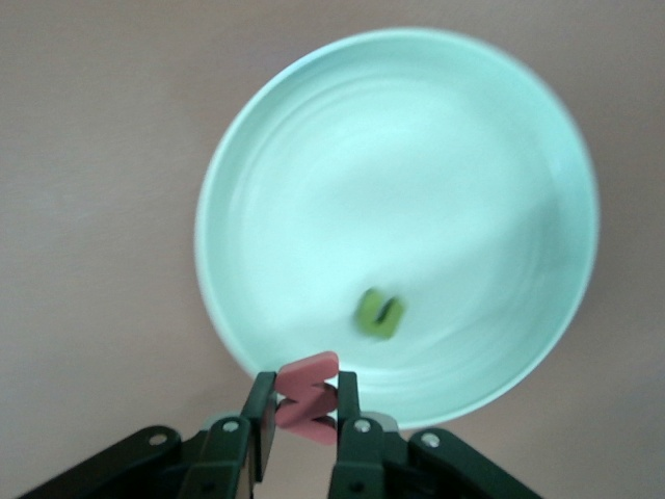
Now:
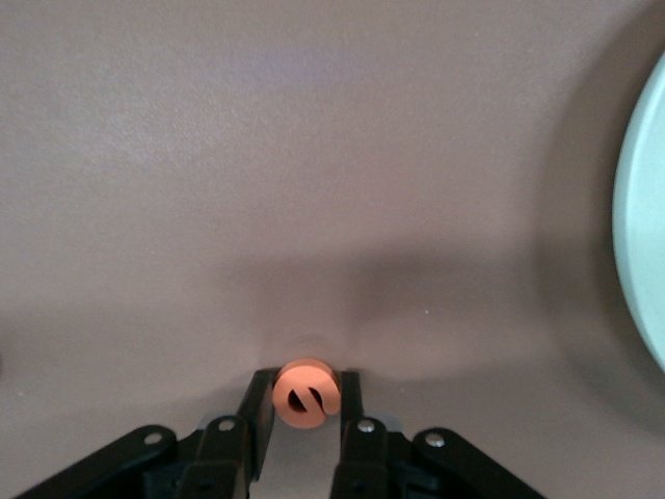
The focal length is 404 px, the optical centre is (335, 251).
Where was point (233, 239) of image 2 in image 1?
[35, 414]
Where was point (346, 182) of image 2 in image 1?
[84, 355]
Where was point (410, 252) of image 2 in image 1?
[146, 378]
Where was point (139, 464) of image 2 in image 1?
on the gripper
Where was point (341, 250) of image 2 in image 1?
[103, 394]
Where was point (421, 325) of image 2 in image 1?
[177, 417]
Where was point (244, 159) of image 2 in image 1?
[15, 367]
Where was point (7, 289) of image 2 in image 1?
out of view
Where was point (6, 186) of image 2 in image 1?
out of view
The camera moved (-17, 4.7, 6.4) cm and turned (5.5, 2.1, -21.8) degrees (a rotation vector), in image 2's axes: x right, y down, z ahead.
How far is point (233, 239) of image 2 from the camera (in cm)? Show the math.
Match in image 1: (35, 414)
Lens distortion: small
Corrected for the turn = (35, 414) rotated by (-5.5, -2.1, 21.8) degrees = (-48, 330)
Parallax in x = -48 - 233 = -281 px
Pixels from centre = -48 - 335 = -383 px
Depth = (focal length * move right - pixels from centre * move ahead) / parallax = (404 * (-17) - (-383) * 6.4) / (-281) = (-6868 - (-2451.2)) / (-281) = -4416.8 / (-281) = 15.7 cm
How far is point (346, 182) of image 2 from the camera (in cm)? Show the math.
Match in image 1: (84, 355)
Lens distortion: small
Corrected for the turn = (84, 355) rotated by (-5.5, -2.1, 21.8) degrees = (29, 290)
Parallax in x = 29 - 346 = -317 px
Pixels from centre = 29 - 335 = -306 px
Depth = (focal length * move right - pixels from centre * move ahead) / parallax = (404 * (-17) - (-306) * 6.4) / (-317) = (-6868 - (-1958.4)) / (-317) = -4909.6 / (-317) = 15.5 cm
